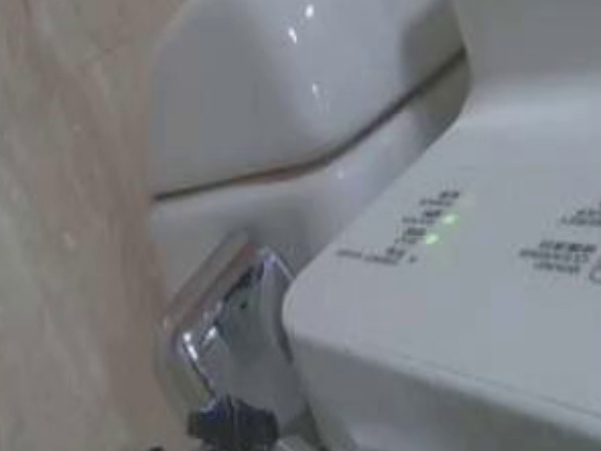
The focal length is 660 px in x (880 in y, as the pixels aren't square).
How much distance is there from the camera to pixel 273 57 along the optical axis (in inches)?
10.30

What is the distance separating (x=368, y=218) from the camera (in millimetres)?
214

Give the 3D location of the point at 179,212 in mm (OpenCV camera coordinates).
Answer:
(-63, -4, 329)

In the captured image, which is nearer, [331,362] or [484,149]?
[331,362]

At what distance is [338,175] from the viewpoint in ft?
0.86

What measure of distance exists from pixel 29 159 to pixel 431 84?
7.80 inches

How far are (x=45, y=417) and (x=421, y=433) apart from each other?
29.9cm

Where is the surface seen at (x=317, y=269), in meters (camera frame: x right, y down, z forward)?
(0.004, 0.010, 0.202)

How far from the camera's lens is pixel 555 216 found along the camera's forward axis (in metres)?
0.18

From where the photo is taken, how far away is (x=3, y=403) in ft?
1.18

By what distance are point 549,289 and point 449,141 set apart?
83 mm

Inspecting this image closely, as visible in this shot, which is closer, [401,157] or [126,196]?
[401,157]

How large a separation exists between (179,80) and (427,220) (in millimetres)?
145

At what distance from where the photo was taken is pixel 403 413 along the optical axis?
0.534 ft

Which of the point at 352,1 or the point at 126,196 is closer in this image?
the point at 352,1

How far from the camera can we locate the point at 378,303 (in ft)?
0.59

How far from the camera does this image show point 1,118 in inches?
11.34
